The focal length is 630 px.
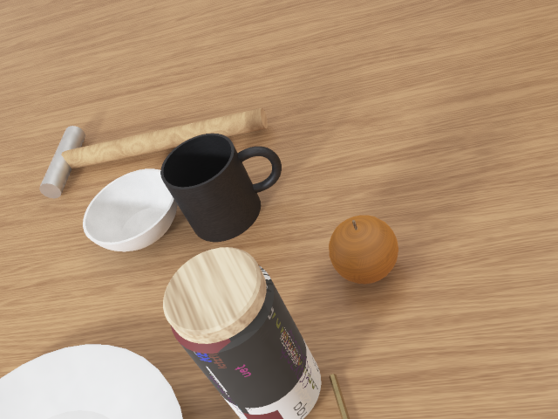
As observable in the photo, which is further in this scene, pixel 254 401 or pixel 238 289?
pixel 254 401

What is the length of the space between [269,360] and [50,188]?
0.469 meters

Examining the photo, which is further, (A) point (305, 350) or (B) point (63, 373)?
(B) point (63, 373)

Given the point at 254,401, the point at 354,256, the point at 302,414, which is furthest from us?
the point at 354,256

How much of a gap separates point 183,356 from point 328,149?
0.274m

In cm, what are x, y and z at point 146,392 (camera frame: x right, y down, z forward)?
(-11.2, 15.4, 53.0)

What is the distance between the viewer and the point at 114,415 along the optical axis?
1.767ft

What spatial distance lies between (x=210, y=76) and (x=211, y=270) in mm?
508

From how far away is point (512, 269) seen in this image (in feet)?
1.705

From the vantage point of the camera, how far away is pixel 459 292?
0.520 m

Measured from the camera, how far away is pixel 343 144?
2.263ft

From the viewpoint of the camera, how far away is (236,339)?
39.8 cm

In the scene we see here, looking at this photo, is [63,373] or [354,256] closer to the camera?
[354,256]

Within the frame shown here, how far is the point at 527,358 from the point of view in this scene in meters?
0.465

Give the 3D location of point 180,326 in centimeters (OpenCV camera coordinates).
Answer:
(-6.3, 7.4, 39.7)

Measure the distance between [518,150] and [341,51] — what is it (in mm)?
296

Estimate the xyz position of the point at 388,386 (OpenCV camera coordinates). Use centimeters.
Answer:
(8.4, 13.6, 48.4)

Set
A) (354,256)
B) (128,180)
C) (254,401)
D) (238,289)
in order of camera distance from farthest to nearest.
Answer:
(128,180), (354,256), (254,401), (238,289)

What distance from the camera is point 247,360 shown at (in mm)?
410

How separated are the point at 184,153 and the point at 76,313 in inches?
7.81

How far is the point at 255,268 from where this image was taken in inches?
16.14

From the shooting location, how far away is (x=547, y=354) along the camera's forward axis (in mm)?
462

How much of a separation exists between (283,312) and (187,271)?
2.82 inches
